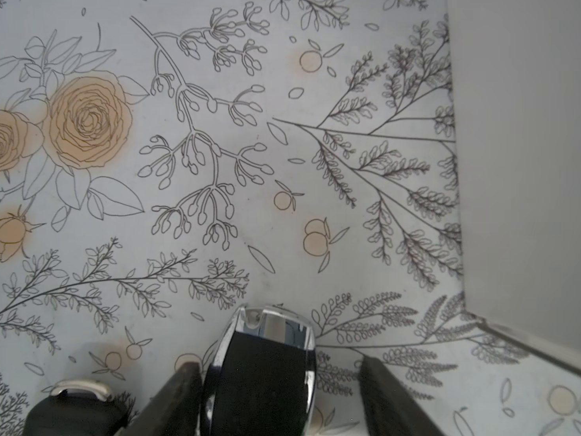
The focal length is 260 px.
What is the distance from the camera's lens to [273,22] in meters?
0.112

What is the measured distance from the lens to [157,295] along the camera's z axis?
0.102 metres

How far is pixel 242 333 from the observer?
0.089 metres

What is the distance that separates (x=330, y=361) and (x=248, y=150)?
0.081 meters

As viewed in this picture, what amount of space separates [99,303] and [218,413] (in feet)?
0.210

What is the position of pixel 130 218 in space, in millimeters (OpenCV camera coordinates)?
(-66, 0, 106)

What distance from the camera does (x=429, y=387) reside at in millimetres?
96

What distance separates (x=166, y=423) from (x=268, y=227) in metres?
0.063

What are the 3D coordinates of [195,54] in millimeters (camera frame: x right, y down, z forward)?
(-41, -65, 111)

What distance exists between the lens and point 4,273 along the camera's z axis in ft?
0.346

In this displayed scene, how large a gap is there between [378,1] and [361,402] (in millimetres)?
137

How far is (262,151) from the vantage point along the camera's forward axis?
4.20 inches

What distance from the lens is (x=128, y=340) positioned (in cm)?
10.1

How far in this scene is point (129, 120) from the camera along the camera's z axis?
0.360 ft
